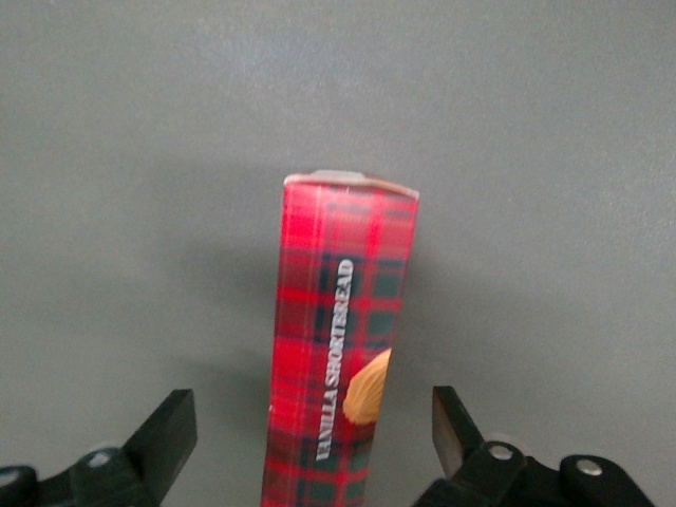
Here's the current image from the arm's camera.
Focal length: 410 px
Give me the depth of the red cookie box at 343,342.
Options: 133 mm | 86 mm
133 mm
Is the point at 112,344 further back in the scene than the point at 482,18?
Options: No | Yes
Yes
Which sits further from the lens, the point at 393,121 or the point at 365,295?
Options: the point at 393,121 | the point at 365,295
the point at 393,121
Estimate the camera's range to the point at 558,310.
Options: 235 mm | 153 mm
235 mm
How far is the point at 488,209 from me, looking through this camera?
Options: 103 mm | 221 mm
221 mm
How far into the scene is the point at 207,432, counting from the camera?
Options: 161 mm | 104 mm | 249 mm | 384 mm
249 mm
